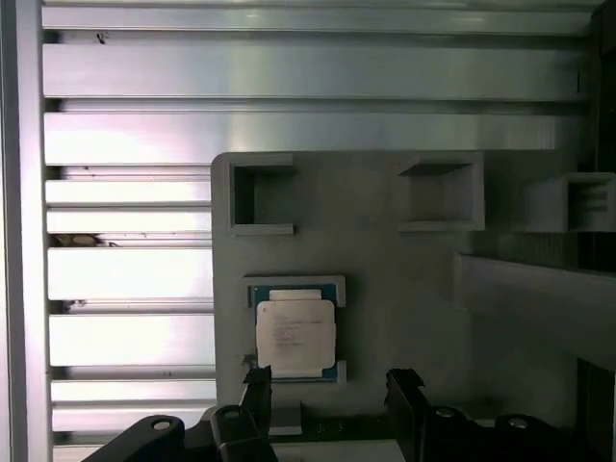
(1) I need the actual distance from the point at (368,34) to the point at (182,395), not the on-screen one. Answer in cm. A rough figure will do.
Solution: 24
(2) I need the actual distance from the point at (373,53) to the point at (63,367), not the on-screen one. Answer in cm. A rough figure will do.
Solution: 27
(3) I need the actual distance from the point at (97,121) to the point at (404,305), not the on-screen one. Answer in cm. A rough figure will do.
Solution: 21
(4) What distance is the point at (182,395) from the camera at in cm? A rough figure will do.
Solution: 23
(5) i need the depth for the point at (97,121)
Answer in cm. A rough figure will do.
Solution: 22
